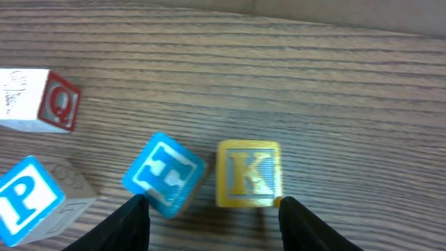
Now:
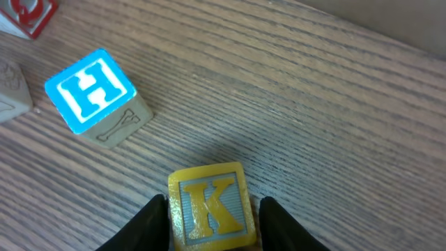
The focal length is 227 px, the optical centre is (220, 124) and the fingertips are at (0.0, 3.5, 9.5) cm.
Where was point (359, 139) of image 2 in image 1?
[390, 132]
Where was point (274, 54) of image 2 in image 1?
[292, 78]
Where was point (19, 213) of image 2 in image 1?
out of view
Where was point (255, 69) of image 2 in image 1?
[281, 97]
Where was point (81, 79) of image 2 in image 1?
[152, 166]
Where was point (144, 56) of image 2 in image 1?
[178, 115]
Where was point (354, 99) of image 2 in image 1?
[374, 97]
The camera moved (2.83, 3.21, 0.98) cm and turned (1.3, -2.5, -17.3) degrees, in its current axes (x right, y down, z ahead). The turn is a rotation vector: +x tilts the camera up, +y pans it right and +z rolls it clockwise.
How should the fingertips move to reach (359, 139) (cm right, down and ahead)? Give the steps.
In image 1: (390, 132)
Lens distortion: small
Corrected for the turn = (390, 132) rotated by (-1.3, 2.5, 17.3) degrees = (395, 191)
Shift in y = 191 - 139 = 52 px
Pixels from centre = 191 - 124 = 67 px
Depth = (focal length × move down - pixels from centre × move ahead) / shift = (227 × 3.21 - 67 × 0.98) / 52 = (728.67 - 65.66) / 52 = 663.01 / 52 = 12.8 cm
Right of the camera = (x - centre x) × depth / focal length = (359 - 220) × 12.8 / 227 = 7.8 cm
Down from the camera = (y - centre y) × depth / focal length = (139 - 124) × 12.8 / 227 = 0.8 cm
Offset = (right, down, depth) - fingertips = (7.8, 0.8, 12.8) - (0.0, 3.5, 9.5) = (7.8, -2.7, 3.3) cm
Between the fingers? no
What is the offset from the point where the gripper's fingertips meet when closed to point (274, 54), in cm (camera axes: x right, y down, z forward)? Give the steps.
In image 1: (292, 78)
Lens distortion: small
Corrected for the turn = (292, 78) rotated by (-1.3, 2.5, 17.3) degrees = (313, 108)
Shift in y = 108 - 54 = 54 px
Pixels from centre = 108 - 124 = -16 px
Depth = (focal length × move down - pixels from centre × move ahead) / shift = (227 × 3.21 - (-16) × 0.98) / 54 = (728.67 - (-15.68)) / 54 = 744.35 / 54 = 13.8 cm
Right of the camera = (x - centre x) × depth / focal length = (274 - 220) × 13.8 / 227 = 3.3 cm
Down from the camera = (y - centre y) × depth / focal length = (54 - 124) × 13.8 / 227 = -4.3 cm
Offset = (right, down, depth) - fingertips = (3.3, -4.3, 13.8) - (0.0, 3.5, 9.5) = (3.3, -7.8, 4.3) cm
Between the fingers? no
